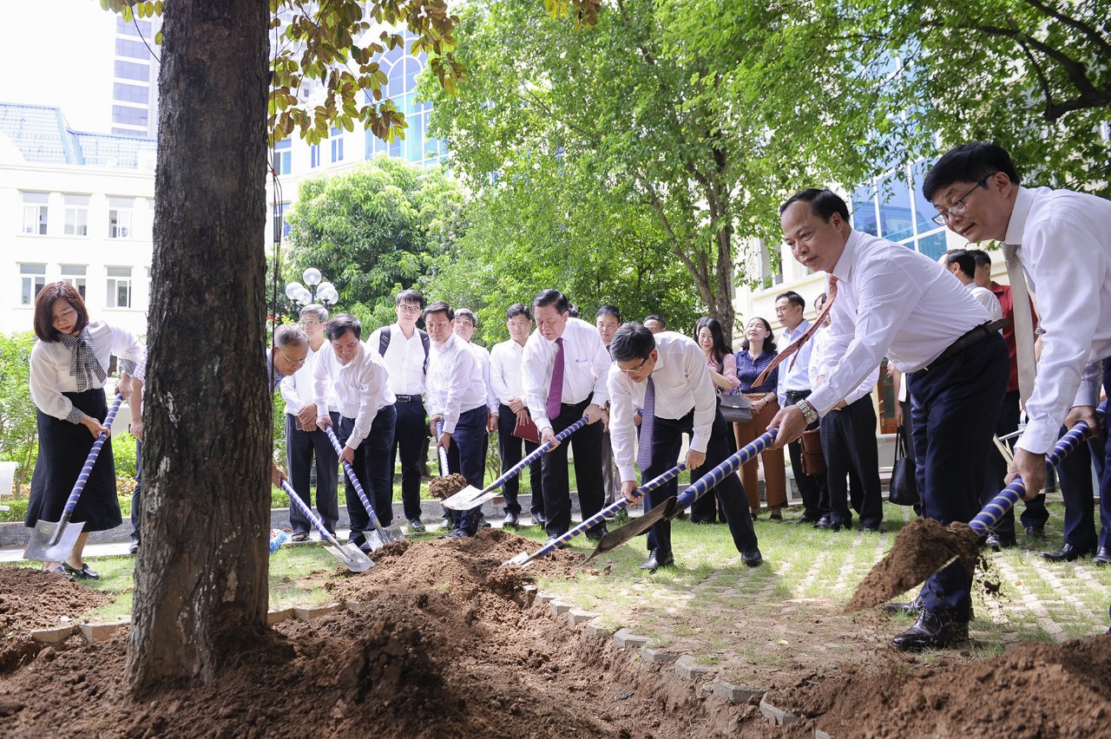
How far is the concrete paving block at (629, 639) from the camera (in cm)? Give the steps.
Endpoints: (614, 633), (644, 645)
Real size ≈ 15.1 cm
Apparent size = √((644 - 614)² + (645 - 633)²) = 32 px
Focal length ≈ 830 px
Depth = focal length · real size / apparent size = 830 · 15.1 / 32 = 391.7 cm
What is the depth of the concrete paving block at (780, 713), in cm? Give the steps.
Endpoints: (759, 702), (797, 720)
Real size ≈ 14.4 cm
Apparent size = √((797 - 759)² + (720 - 702)²) = 42 px
Depth = focal length · real size / apparent size = 830 · 14.4 / 42 = 284.6 cm
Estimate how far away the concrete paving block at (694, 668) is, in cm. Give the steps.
Endpoints: (679, 657), (706, 674)
Real size ≈ 13.1 cm
Apparent size = √((706 - 679)² + (674 - 657)²) = 32 px
Depth = focal length · real size / apparent size = 830 · 13.1 / 32 = 339.8 cm
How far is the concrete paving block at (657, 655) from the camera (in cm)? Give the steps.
Endpoints: (640, 652), (679, 656)
Real size ≈ 17.1 cm
Apparent size = √((679 - 640)² + (656 - 652)²) = 39 px
Depth = focal length · real size / apparent size = 830 · 17.1 / 39 = 363.9 cm
